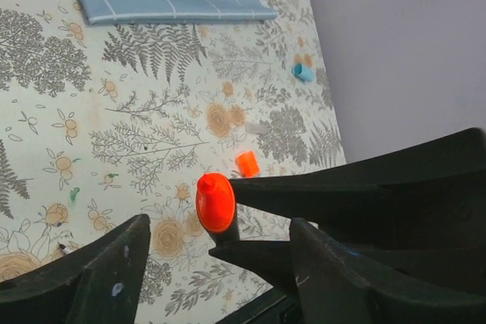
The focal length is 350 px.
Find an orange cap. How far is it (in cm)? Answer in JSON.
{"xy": [248, 163], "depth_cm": 46.1}
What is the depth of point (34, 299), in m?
0.06
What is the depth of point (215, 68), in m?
0.46
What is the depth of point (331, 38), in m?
0.75
